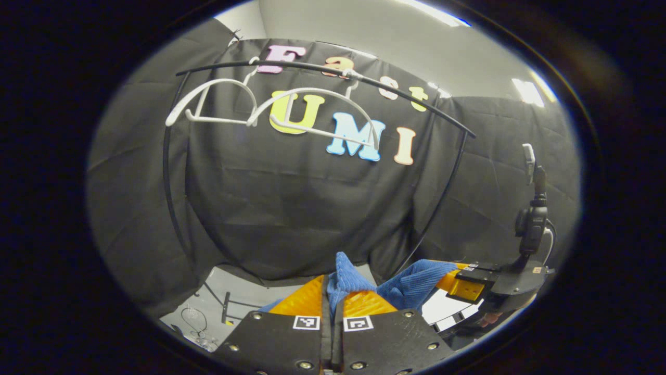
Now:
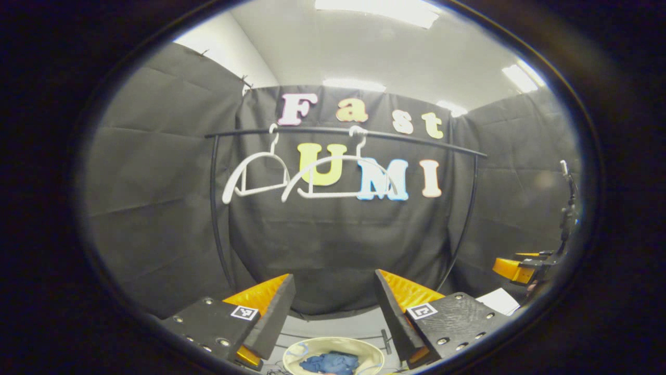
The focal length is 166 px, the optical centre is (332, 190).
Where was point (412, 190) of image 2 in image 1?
[385, 153]
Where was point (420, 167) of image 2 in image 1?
[397, 133]
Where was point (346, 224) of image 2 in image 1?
[310, 178]
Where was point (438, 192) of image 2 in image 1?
[410, 161]
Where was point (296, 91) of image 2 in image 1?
[286, 44]
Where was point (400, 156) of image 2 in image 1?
[378, 118]
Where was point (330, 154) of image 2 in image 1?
[305, 103]
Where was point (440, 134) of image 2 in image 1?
[424, 108]
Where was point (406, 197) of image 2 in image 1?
[377, 158]
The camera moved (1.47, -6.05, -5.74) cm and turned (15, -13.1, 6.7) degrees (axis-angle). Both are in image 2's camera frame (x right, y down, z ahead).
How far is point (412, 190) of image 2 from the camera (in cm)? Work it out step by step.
Match in image 1: (385, 153)
Lens distortion: too large to triangulate
Depth ≈ 106.3 cm
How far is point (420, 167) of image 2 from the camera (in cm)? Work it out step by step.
Match in image 1: (397, 133)
Lens distortion: too large to triangulate
Depth ≈ 107.1 cm
